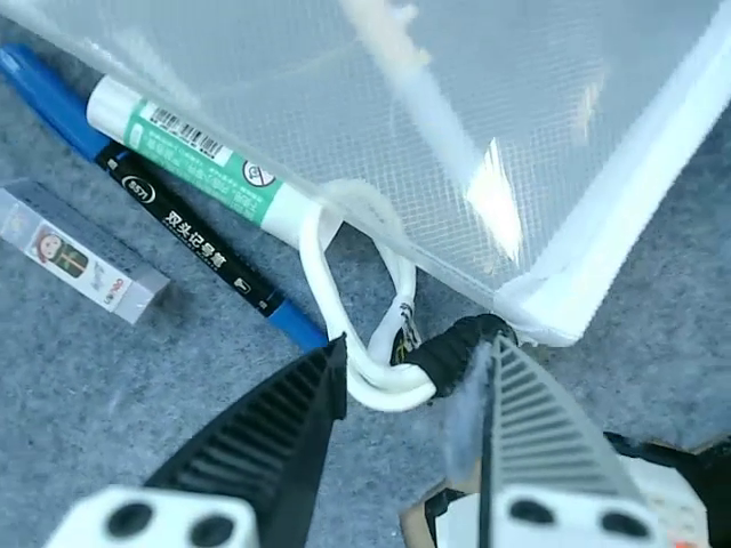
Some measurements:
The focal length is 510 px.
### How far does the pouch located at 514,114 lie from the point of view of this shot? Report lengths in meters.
0.159

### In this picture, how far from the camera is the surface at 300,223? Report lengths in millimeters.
159

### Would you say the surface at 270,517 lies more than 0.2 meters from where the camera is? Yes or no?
no

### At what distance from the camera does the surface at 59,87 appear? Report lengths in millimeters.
163

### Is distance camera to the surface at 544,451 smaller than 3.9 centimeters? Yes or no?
no

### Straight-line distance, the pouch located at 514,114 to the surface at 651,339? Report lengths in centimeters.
9.4

